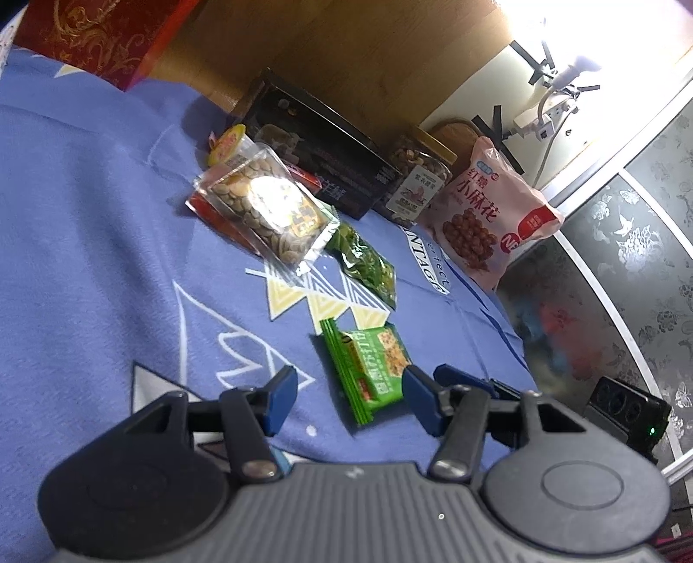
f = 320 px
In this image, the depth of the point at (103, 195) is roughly 5.5in.
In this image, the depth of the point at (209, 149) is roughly 10.2in.
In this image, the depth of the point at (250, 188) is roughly 8.5in.
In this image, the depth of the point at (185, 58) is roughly 11.7in.
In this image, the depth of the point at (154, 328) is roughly 5.1in.
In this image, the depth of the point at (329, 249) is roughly 11.7in.
